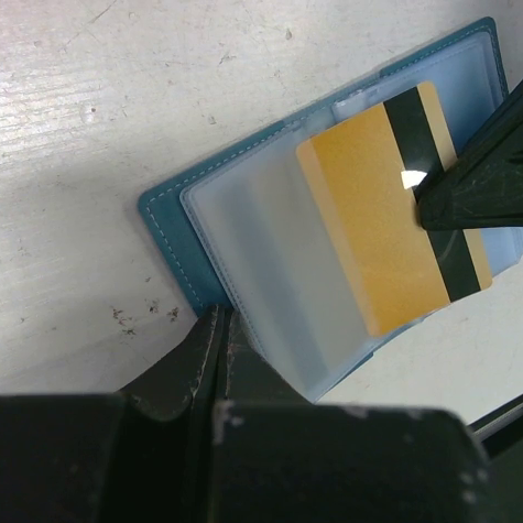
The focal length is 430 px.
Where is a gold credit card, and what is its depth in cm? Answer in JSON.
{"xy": [406, 272], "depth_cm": 16.6}
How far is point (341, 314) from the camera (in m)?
0.168
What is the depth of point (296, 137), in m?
0.151
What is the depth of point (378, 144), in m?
0.155
